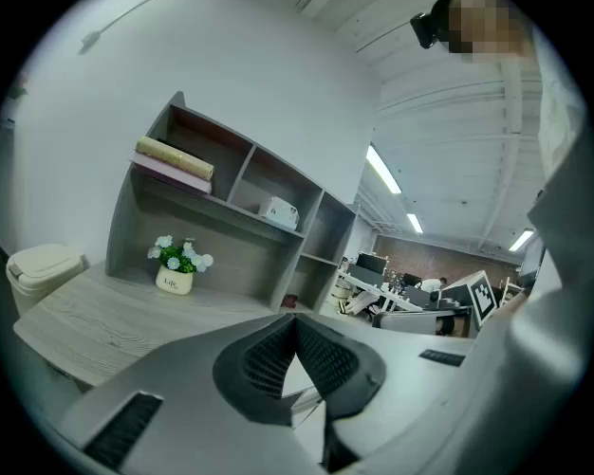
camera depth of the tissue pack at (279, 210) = 50.3 cm
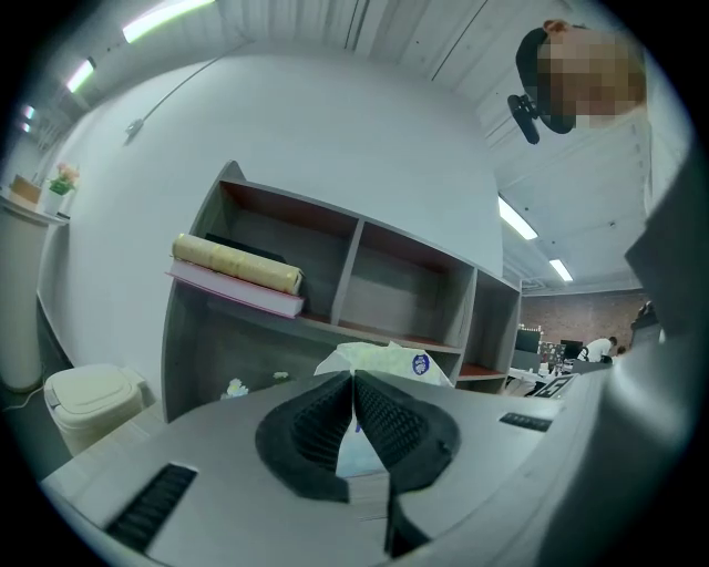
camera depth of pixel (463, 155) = 63.7 cm
